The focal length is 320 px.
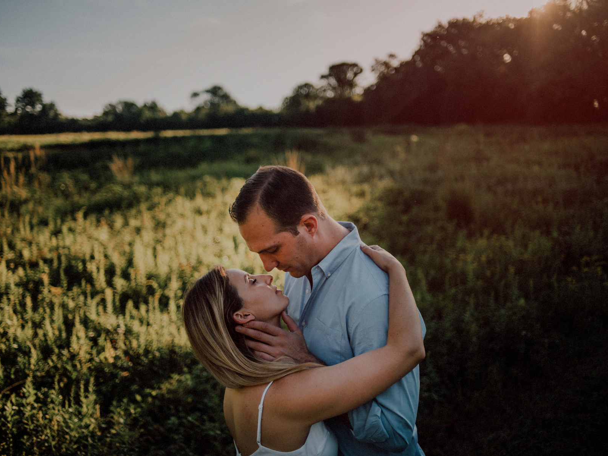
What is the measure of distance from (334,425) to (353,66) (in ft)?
265

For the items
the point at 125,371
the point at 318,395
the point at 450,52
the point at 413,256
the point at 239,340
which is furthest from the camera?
the point at 450,52

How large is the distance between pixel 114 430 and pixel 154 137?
28598 mm

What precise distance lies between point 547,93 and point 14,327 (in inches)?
758

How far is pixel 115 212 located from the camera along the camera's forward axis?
30.4ft

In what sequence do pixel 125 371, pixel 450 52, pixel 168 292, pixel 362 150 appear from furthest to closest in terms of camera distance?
pixel 450 52
pixel 362 150
pixel 168 292
pixel 125 371

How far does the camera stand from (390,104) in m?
39.9

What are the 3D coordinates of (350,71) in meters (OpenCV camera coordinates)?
(10.70, -36.02, 72.85)

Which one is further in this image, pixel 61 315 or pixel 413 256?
pixel 413 256

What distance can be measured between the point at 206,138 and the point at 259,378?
33523 mm

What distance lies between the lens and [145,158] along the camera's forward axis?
23.0 m

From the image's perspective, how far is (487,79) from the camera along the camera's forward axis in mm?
27125

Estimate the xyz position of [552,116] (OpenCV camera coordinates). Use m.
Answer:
(12.56, -5.66, 16.16)

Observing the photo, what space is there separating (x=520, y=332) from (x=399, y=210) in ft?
18.6

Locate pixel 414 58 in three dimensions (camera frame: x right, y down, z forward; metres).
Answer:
(13.15, -20.20, 37.91)

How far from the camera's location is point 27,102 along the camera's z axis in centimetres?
499

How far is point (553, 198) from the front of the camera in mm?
8396

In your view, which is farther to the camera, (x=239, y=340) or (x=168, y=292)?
(x=168, y=292)

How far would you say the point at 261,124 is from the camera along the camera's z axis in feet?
161

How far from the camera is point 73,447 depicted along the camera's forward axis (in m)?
2.71

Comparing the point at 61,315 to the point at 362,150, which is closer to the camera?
the point at 61,315

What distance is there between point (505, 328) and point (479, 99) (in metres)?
31.6

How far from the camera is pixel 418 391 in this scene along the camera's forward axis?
1.87 m
